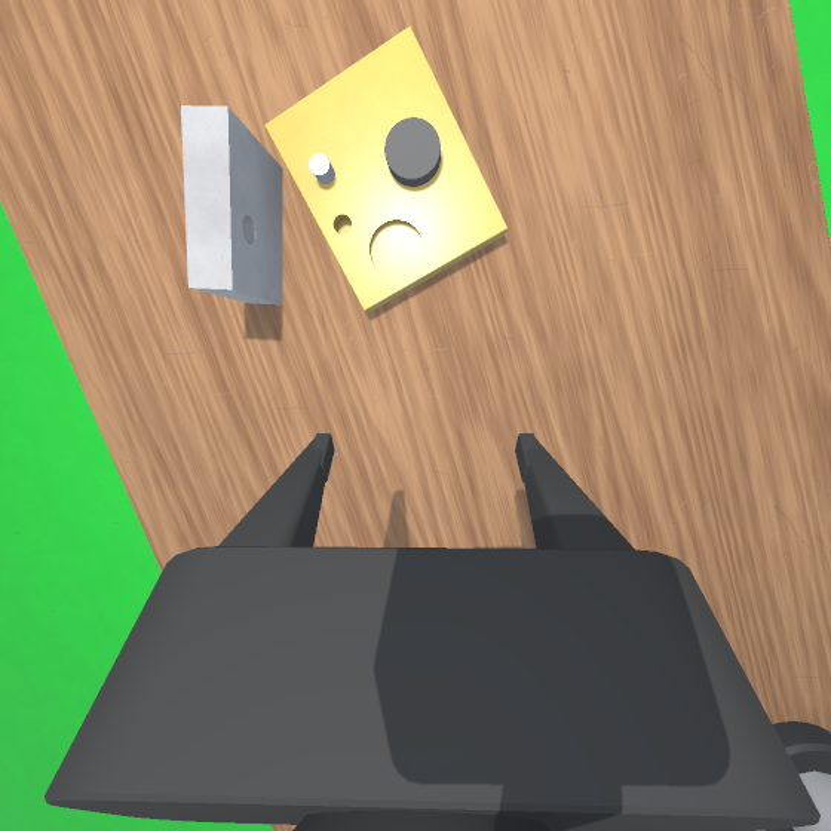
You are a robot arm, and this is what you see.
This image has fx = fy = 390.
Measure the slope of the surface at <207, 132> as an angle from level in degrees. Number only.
0
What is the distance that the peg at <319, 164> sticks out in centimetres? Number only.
1.3
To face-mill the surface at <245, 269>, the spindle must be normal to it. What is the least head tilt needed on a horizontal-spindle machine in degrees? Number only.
0
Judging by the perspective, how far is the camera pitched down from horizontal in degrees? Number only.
80
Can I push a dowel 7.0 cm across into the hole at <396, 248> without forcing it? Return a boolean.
false
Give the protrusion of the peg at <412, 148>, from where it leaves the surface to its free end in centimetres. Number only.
1.1
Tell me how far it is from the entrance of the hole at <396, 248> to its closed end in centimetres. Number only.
0.6
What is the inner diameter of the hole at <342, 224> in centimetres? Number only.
1.2
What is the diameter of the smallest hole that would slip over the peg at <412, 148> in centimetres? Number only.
3.4
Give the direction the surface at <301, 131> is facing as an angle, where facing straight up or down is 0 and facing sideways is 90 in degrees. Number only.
0
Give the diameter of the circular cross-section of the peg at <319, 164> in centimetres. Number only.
1.2
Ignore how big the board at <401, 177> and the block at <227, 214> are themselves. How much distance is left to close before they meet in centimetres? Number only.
0.5
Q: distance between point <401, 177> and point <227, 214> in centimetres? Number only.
10.3
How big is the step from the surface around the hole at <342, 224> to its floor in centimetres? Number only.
1.2
